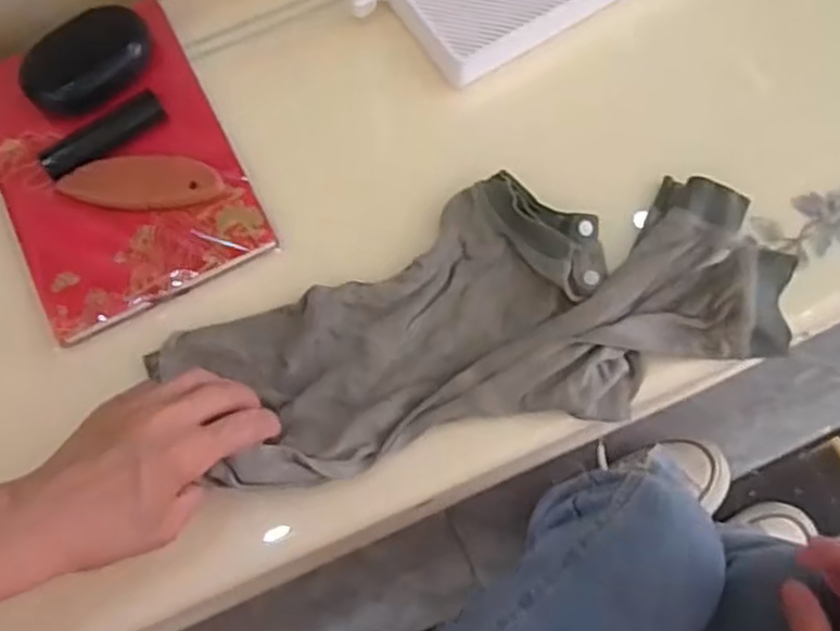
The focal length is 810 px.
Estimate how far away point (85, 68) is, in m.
0.512
